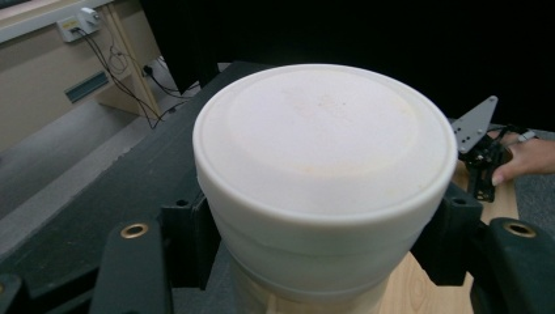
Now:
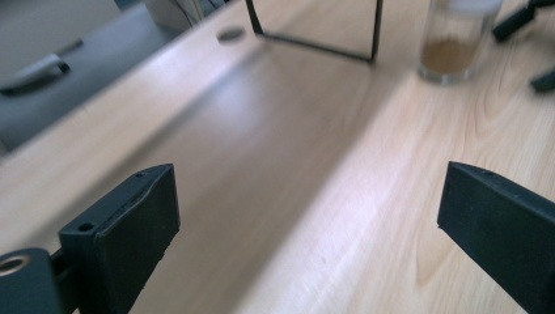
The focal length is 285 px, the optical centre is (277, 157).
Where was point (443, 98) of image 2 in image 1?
hidden
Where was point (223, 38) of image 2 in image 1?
hidden
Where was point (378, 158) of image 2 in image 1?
hidden
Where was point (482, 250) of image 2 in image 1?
on the gripper
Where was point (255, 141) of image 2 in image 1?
hidden
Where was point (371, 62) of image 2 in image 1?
hidden
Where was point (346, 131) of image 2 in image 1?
hidden
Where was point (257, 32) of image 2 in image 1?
hidden
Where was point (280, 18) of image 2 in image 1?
hidden
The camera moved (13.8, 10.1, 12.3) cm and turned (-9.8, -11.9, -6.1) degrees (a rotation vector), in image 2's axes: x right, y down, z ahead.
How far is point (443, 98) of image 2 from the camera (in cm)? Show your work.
Match in image 1: hidden, so can't triangulate
Estimated depth ≈ 32.8 cm
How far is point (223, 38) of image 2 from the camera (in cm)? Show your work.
Match in image 1: hidden, so can't triangulate
Estimated depth ≈ 48.5 cm
